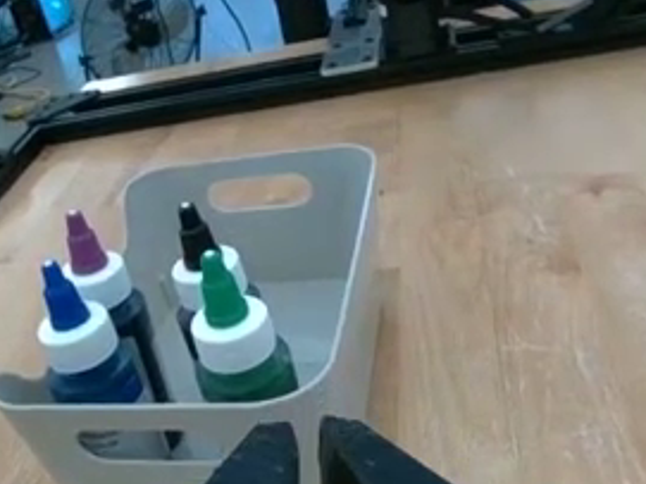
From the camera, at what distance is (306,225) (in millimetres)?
438

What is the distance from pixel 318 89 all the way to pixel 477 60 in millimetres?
143

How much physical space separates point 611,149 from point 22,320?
40.7 centimetres

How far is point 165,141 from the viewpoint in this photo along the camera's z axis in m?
0.732

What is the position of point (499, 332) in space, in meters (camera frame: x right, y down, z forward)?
(0.087, 0.046, 0.398)

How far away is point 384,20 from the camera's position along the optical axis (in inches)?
27.87

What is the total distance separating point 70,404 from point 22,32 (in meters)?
4.406

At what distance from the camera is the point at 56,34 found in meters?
4.367

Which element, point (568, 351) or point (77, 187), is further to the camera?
point (77, 187)

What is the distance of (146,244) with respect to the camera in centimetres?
44.1

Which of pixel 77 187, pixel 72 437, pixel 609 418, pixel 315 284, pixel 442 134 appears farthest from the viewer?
pixel 77 187

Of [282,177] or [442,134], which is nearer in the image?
[282,177]

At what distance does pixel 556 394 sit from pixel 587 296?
3.01 inches

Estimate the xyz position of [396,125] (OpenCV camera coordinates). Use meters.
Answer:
(0.058, -0.094, 0.654)

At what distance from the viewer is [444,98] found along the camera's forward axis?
67.8 centimetres

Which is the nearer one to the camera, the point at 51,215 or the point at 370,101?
the point at 51,215

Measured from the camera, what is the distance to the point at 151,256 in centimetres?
44.4

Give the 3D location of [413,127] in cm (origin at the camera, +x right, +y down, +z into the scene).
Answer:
(7.0, -9.0, 64.2)

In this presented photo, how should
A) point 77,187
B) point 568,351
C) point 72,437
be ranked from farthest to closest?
point 77,187 → point 568,351 → point 72,437

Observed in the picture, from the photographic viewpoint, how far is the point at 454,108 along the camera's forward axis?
2.162ft

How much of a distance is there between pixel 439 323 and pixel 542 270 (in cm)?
6.8

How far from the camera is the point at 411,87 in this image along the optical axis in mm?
721

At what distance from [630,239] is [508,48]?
1.003 feet
